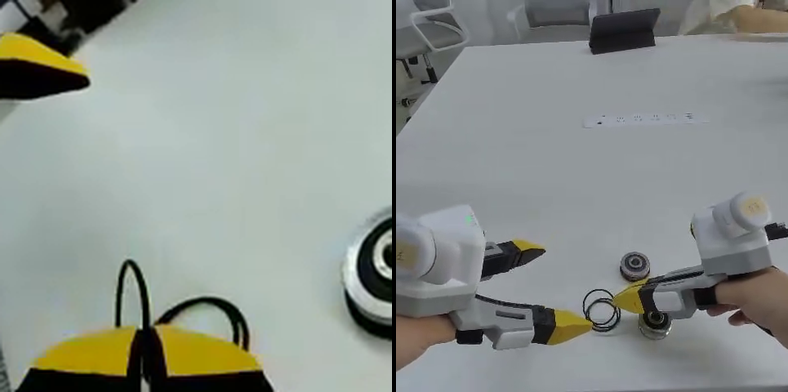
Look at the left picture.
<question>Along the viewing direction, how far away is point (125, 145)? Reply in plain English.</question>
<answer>Along the camera's viewing axis, point (125, 145) is 290 millimetres out.</answer>
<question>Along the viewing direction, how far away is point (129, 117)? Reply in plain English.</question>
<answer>Along the camera's viewing axis, point (129, 117) is 316 millimetres out.</answer>
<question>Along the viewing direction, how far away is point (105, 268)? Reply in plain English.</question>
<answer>Along the camera's viewing axis, point (105, 268) is 217 millimetres out.</answer>
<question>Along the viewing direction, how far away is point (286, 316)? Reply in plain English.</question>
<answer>Along the camera's viewing axis, point (286, 316) is 149 millimetres out.</answer>
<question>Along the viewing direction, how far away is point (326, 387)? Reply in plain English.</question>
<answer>Along the camera's viewing axis, point (326, 387) is 124 millimetres out.</answer>
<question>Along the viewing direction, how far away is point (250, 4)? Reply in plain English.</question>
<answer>Along the camera's viewing axis, point (250, 4) is 342 millimetres out.</answer>
